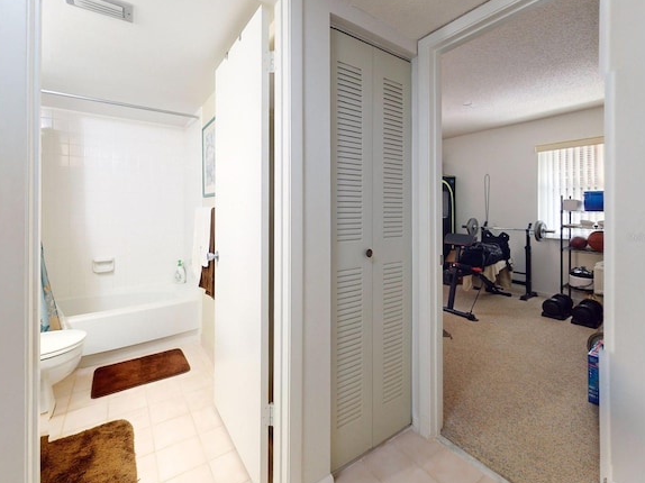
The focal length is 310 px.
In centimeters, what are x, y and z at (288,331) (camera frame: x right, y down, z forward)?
(-14, 36, 125)

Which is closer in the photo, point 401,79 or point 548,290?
point 401,79

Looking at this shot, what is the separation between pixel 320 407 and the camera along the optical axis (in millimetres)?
1350

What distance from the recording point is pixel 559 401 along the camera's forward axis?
6.72 feet

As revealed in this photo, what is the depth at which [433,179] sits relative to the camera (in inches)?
65.6

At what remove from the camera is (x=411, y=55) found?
1691mm

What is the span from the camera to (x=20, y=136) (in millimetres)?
772

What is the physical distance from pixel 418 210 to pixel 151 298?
280cm

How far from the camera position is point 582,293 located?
4.01 m

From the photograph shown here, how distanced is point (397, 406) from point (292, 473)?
27.7 inches

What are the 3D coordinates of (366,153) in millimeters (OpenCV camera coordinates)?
(214, -434, 1524)

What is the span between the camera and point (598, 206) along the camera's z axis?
3.52 metres

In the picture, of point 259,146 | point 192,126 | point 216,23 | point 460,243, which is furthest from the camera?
point 460,243

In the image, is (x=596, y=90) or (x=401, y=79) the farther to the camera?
(x=596, y=90)

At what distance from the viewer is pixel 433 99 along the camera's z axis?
1.64m

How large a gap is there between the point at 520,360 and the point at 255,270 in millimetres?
2403

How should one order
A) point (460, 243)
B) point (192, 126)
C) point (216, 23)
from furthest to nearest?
point (460, 243), point (192, 126), point (216, 23)

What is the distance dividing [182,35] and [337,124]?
1063 mm

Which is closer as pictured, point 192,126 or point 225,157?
point 225,157

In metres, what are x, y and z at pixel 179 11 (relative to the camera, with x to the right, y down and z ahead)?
(-0.71, -1.14, 1.48)

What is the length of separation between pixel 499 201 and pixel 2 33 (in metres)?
5.20

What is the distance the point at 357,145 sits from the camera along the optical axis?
1.49m

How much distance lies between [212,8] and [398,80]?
996mm
